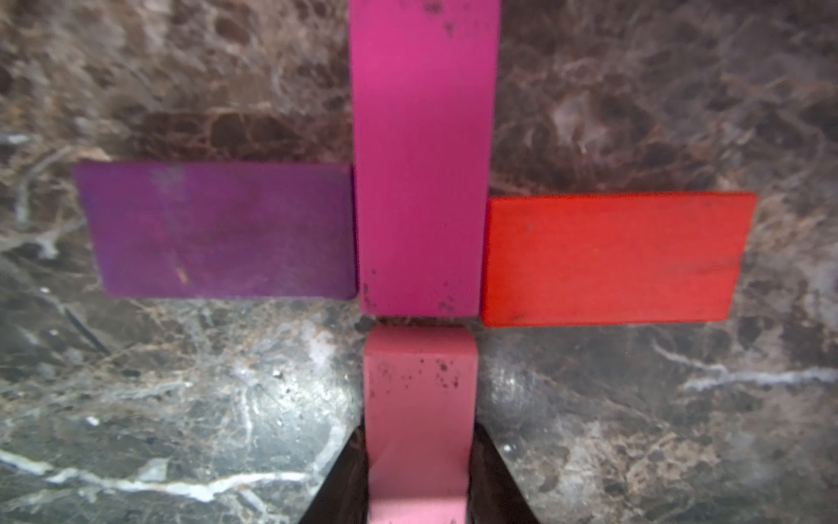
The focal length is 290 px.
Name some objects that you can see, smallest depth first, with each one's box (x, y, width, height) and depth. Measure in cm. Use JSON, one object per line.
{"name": "purple block", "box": [74, 162, 283, 138], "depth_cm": 6.5}
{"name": "red block", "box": [482, 193, 274, 134], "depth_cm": 6.7}

